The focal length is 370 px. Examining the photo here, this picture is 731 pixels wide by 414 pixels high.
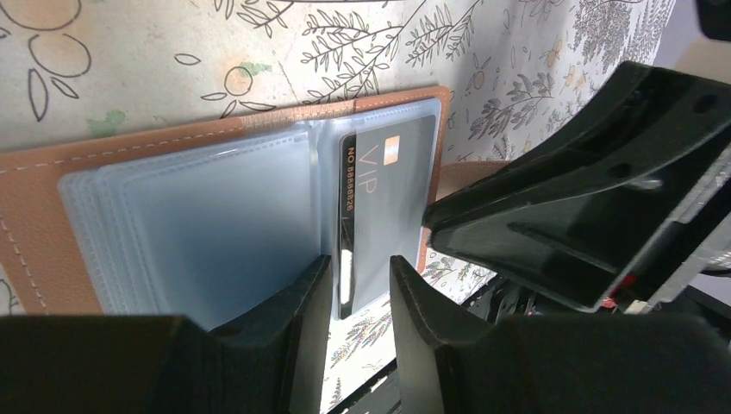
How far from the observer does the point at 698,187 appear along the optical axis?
134 millimetres

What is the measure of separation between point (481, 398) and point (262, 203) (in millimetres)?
92

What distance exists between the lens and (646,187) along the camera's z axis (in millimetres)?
142

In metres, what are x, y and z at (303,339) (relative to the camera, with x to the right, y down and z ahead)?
(-0.014, 0.028, 0.080)

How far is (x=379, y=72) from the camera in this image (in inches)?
5.54

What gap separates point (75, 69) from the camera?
0.078m

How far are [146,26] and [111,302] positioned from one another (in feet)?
0.233

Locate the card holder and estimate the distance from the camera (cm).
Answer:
(34, 233), 8.3 cm

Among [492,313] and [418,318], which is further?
[492,313]

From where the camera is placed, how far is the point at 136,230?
9.7 centimetres

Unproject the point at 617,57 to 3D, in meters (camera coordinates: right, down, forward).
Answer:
(0.236, -0.145, 0.345)

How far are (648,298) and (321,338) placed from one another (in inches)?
5.60

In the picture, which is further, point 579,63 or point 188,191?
point 579,63

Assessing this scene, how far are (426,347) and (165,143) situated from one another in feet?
0.267

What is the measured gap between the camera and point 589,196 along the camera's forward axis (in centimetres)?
15.2

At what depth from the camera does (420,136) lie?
0.165m

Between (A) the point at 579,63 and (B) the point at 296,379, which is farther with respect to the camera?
(A) the point at 579,63

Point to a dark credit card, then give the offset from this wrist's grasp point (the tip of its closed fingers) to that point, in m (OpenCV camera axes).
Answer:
[392,190], offset (0.013, -0.028, 0.016)

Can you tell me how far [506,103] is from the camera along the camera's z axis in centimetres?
22.2
